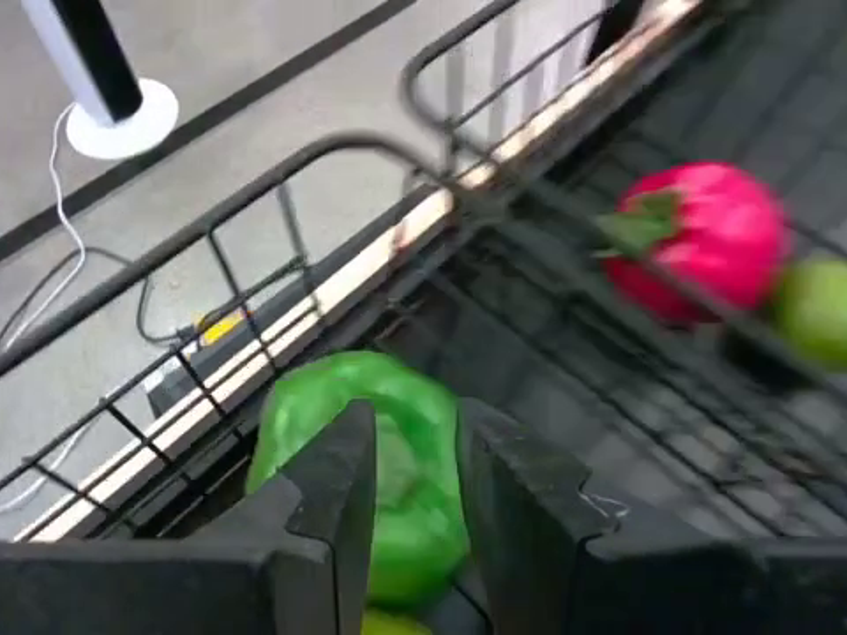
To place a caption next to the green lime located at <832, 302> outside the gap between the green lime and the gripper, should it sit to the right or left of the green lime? right
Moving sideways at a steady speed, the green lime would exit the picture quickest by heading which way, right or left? right
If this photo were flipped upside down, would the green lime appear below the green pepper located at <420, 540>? yes
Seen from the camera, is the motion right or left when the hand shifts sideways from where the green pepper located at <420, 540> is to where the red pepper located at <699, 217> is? right
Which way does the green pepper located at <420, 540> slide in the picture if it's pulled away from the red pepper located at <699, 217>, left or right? left
